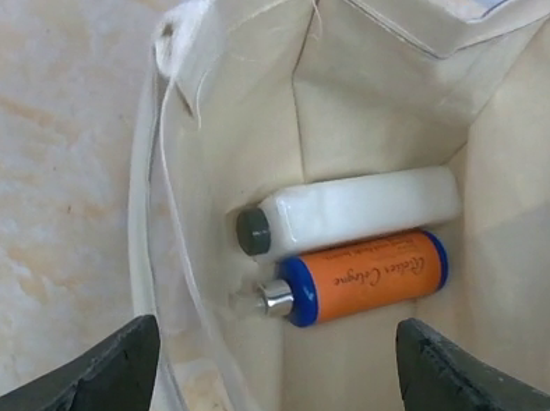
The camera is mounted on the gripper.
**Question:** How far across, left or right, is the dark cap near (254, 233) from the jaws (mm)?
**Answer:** 18 mm to the left

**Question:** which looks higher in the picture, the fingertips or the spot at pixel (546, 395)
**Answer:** the fingertips

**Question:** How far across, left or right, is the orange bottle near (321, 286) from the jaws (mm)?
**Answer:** 32 mm to the right

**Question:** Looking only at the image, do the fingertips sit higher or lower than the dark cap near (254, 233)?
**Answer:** lower

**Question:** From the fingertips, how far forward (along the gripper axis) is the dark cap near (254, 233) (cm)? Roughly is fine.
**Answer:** about 19 cm

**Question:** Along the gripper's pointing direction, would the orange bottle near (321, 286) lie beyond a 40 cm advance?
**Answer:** nope

